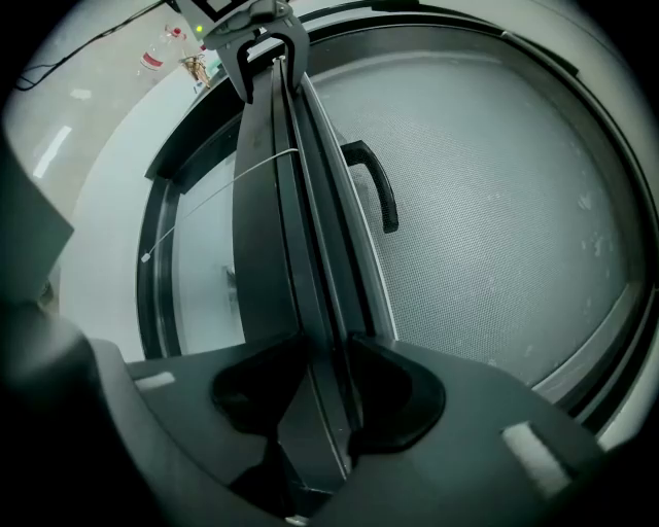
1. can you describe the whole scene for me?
a wide, fisheye view looks past dark gripper parts at a dark-framed window or door with a fine mesh panel on one side. there's a black handle by the mesh, and a thin white string stretches across the frame. a shiny pale floor with a clear bottle and a dark cable shows in the background.
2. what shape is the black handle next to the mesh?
curved, like a bent hook
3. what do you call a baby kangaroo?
a joey
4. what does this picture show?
it's a gripper's-eye view of a dark-framed window or door with a mesh screen and a black handle.
5. How far is the spot at pixel column 405, row 259 from the black handle at pixel column 384, row 189? A rough figure will do.
8 cm
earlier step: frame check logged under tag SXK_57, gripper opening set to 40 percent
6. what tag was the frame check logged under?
the frame check was logged under tag SXK_57.
7. How far apart, point to point, are the spot at pixel column 435, row 347 and the spot at pixel column 420, row 237? A rough figure will do.
13 cm
8. What's the camera depth reading for the black handle at pixel column 384, row 189? A rough figure will do.
14 cm
